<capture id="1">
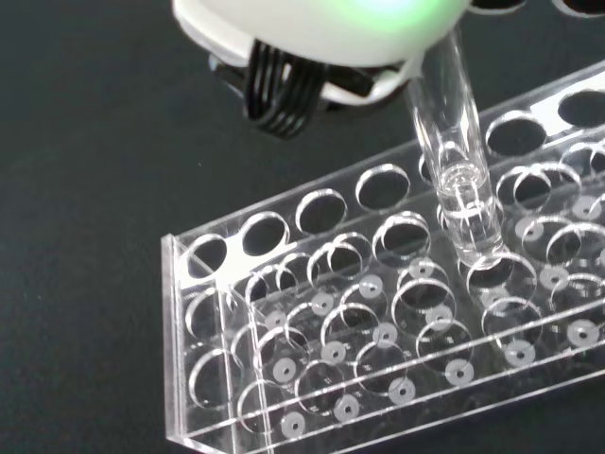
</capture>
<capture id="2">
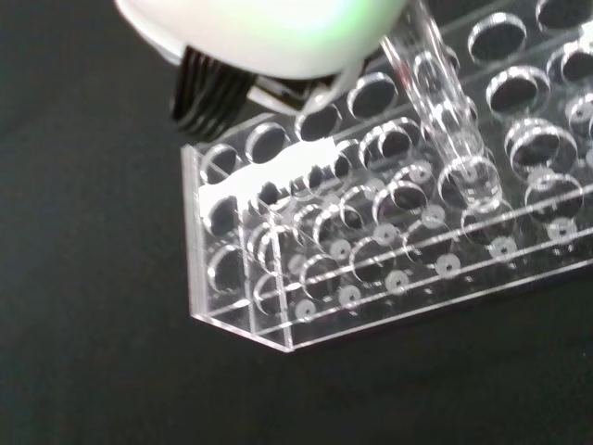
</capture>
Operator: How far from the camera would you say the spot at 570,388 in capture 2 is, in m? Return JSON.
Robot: {"result_m": 0.211}
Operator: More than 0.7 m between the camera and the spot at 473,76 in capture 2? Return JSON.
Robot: {"result": false}
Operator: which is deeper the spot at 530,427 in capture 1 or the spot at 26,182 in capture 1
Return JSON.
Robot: {"result": "spot at 26,182 in capture 1"}
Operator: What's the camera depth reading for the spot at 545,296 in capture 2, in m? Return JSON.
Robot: {"result_m": 0.225}
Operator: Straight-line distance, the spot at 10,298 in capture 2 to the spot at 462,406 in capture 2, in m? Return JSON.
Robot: {"result_m": 0.295}
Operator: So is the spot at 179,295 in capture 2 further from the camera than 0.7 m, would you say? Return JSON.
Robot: {"result": false}
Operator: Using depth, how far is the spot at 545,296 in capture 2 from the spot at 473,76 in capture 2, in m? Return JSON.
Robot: {"result_m": 0.109}
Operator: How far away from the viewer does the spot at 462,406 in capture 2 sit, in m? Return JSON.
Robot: {"result_m": 0.225}
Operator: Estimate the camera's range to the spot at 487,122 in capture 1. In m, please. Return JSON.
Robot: {"result_m": 0.204}
